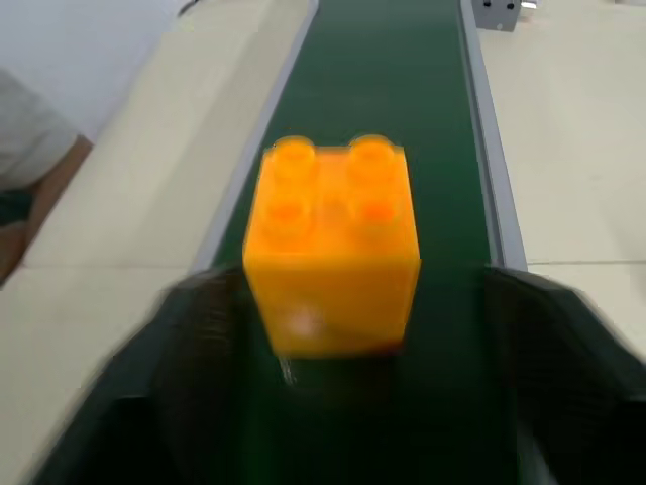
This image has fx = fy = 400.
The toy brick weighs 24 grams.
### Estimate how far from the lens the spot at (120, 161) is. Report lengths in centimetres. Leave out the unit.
27.4

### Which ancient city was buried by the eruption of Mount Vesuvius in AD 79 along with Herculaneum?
The Roman city of Pompeii was buried in that eruption.

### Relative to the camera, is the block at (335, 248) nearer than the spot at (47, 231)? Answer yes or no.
Yes.

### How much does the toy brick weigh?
The toy brick weighs 24 grams.

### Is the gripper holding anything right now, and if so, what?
Nothing, its jaws look open.

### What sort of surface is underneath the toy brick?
A dark green belt-like strip.

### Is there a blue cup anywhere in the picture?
No, there isn't.

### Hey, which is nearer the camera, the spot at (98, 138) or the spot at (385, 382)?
spot at (385, 382)

